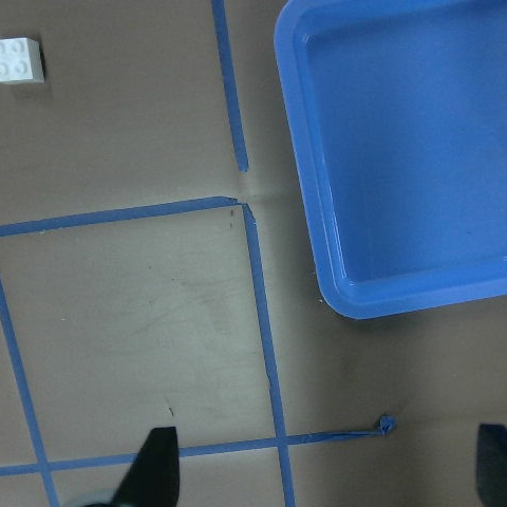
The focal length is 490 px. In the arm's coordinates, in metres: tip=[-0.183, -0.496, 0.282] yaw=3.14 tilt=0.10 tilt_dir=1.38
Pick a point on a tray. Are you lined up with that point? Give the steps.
Tray: at (311, 211)
Spot straight below the gripper: (312, 262)
Offset right in the picture ~ -0.001 m
Offset up in the picture ~ 0.043 m
Picture right, in the arm's axes = (cos(yaw), sin(yaw)) = (cos(3.14), sin(3.14)) = (-1.000, 0.002)
Picture up, in the arm's axes = (-sin(yaw), cos(yaw)) = (-0.002, -1.000)
Move = offset right * picture right + offset up * picture up = -0.001 * (-1.000, 0.002) + 0.043 * (-0.002, -1.000) = (0.001, -0.043) m
Target = tip + move = (-0.183, -0.496) + (0.001, -0.043) = (-0.182, -0.539) m
Length of the move = sqrt(0.001**2 + (-0.043)**2) = 0.043 m
Lined up (within 0.02 m)? 0.043 >= 0.02, so no
